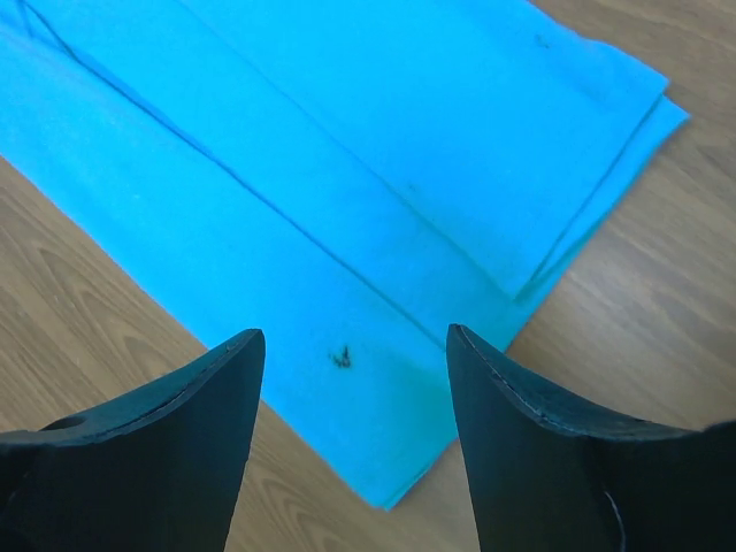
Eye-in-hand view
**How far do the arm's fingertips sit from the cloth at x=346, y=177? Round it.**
4 inches.

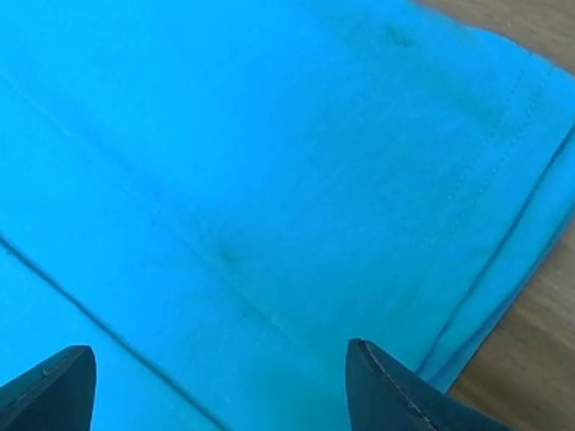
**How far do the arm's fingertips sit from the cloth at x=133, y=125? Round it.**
4 inches.

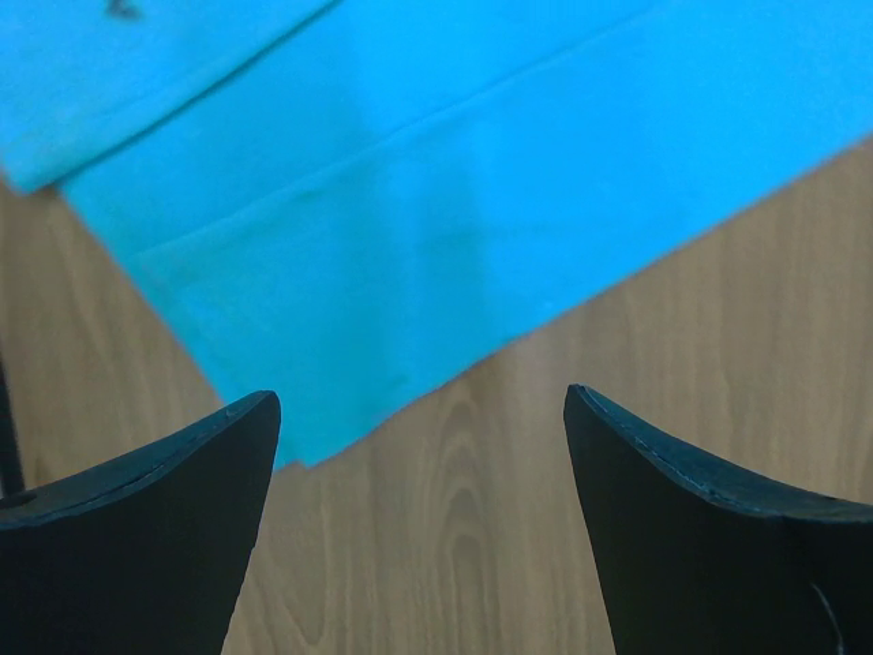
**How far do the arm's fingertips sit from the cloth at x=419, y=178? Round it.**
4 inches.

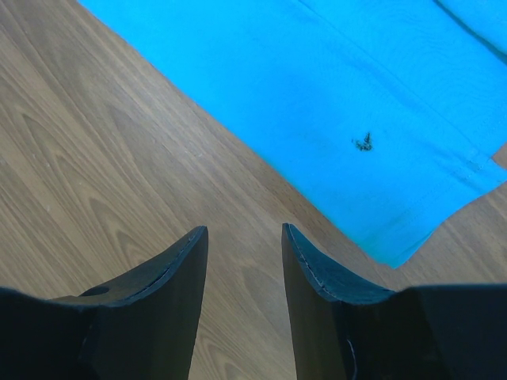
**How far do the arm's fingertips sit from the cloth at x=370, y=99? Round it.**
5 inches.

